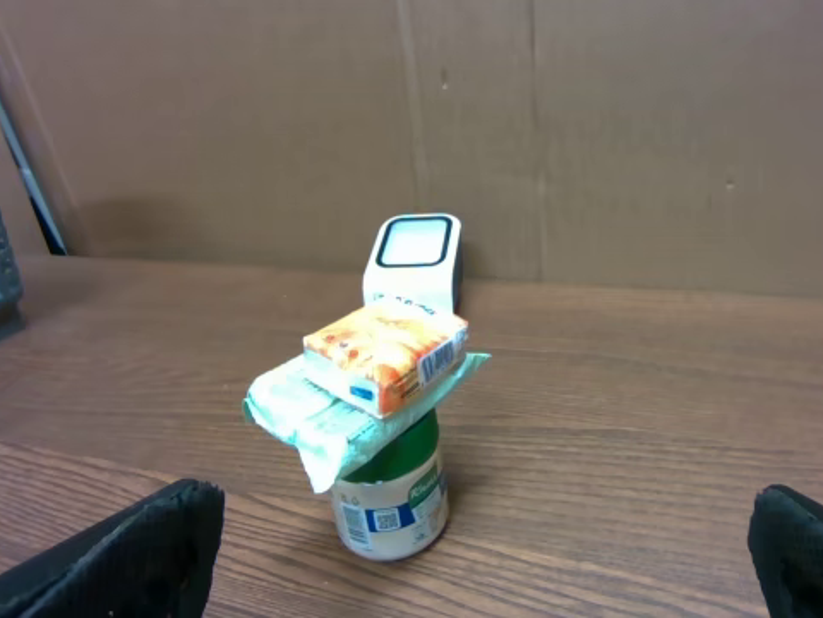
(1) If the image gets a direction arrow showing which way the gripper must move to reach the small green-lidded jar seen at (391,495), does it point right or left?
A. left
B. right
Solution: A.
(2) From the camera's view, to sweep the green lid seen at (410,448) away from the gripper, do you sweep to the right?
A. no
B. yes
Solution: A.
